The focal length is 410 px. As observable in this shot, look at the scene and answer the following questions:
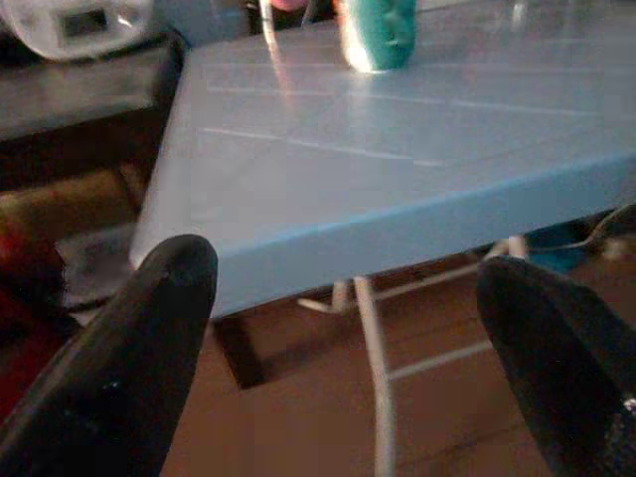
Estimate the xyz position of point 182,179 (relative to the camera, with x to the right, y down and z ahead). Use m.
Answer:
(-0.094, -0.040, 0.271)

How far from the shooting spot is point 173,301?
76 millimetres

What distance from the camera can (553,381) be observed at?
0.07 metres

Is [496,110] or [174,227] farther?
[496,110]

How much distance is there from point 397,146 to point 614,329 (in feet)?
0.70

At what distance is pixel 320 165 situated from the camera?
0.26 m

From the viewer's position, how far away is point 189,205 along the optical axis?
242 millimetres

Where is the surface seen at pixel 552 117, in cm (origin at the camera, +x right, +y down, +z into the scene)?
(15.7, -8.2, 27.2)

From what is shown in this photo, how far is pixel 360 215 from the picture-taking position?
0.687 feet

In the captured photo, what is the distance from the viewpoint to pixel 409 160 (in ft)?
0.82

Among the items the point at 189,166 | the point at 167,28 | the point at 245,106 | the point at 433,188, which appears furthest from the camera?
the point at 167,28

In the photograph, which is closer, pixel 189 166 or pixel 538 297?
pixel 538 297

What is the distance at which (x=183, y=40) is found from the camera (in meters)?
0.89

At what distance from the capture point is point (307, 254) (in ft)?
0.69

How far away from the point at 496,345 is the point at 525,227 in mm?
163

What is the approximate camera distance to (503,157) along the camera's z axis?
9.37 inches

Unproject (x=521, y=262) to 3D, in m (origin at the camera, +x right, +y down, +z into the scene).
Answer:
(0.045, 0.006, 0.090)

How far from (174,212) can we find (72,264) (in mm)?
945

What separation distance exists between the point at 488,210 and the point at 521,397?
155 millimetres

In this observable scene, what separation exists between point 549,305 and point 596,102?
0.916 ft

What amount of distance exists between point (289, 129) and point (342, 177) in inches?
3.81

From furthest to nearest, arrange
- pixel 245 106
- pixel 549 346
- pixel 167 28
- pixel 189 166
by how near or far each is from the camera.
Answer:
pixel 167 28
pixel 245 106
pixel 189 166
pixel 549 346

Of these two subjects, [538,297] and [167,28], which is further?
[167,28]
